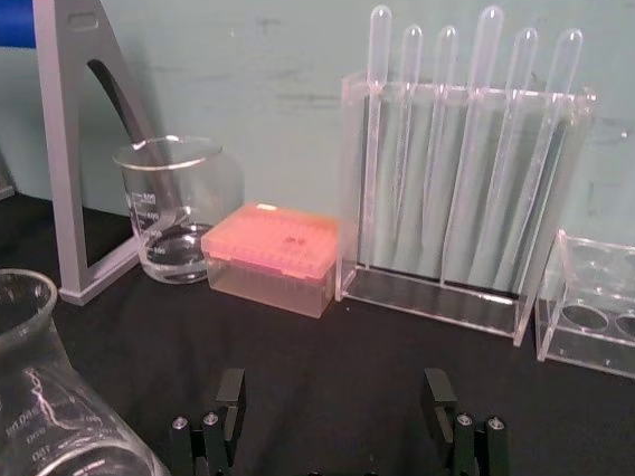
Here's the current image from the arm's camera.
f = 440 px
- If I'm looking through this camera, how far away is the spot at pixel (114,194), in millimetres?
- 535 millimetres
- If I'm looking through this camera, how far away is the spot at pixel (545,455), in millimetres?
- 259 millimetres
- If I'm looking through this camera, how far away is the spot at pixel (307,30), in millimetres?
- 362 millimetres
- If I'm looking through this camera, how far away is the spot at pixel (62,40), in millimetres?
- 326 millimetres
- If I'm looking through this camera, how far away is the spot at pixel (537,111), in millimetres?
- 324 millimetres
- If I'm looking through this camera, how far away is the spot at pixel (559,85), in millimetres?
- 312 millimetres
